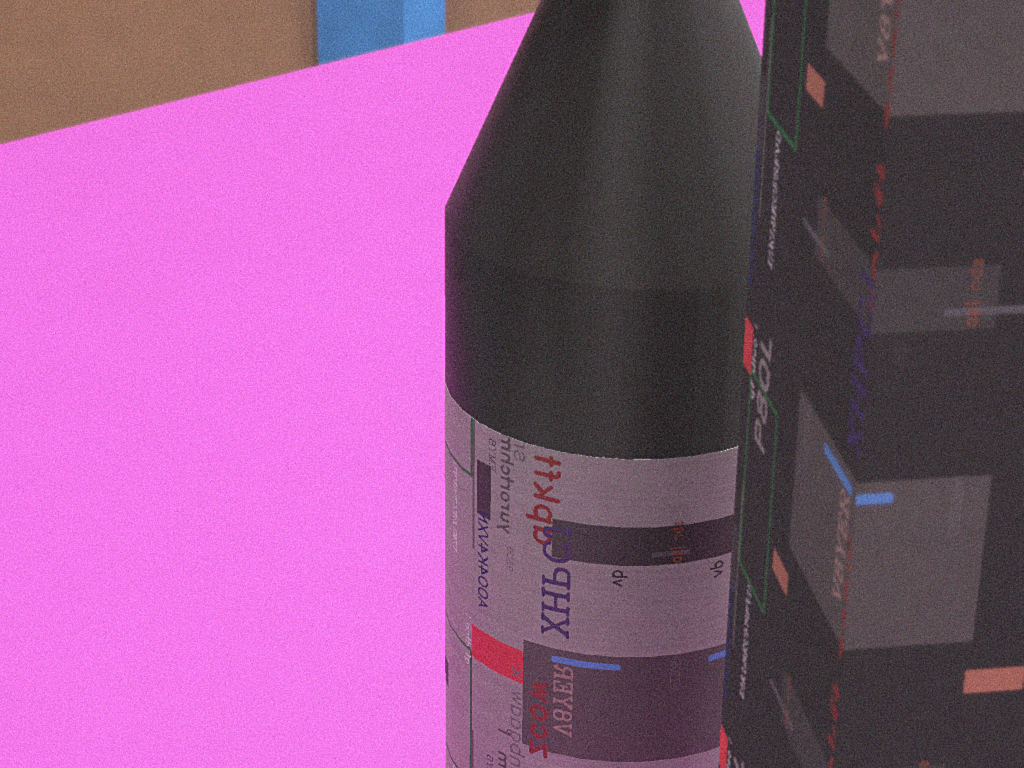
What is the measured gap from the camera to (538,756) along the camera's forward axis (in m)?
0.47

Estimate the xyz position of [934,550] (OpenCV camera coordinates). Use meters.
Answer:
(0.051, 0.020, 0.273)

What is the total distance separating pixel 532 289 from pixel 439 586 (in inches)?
10.65

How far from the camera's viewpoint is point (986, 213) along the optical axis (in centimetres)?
25.4

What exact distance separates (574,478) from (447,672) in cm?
7.4

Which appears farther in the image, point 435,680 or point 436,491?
point 436,491

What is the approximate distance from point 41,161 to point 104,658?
42.5 centimetres

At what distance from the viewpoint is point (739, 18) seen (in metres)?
0.42

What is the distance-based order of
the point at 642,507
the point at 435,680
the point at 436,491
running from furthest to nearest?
the point at 436,491 > the point at 435,680 > the point at 642,507

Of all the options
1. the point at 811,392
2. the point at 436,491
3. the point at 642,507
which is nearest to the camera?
the point at 811,392

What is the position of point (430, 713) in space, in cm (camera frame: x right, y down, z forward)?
(-2.2, 9.1, 61.8)

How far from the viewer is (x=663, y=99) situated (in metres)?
0.41

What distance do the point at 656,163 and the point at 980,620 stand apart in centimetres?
15.6

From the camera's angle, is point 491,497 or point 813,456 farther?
point 491,497

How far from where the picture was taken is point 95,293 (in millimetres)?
879

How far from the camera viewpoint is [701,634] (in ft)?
1.48

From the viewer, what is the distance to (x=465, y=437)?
45.0cm

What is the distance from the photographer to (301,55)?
2976 millimetres

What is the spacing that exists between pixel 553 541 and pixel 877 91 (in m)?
0.20

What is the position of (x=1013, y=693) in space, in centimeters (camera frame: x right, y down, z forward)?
(6.4, 3.9, 28.4)

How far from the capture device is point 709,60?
41.7 centimetres

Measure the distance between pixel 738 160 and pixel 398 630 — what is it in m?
0.27

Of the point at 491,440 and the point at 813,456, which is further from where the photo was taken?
the point at 491,440
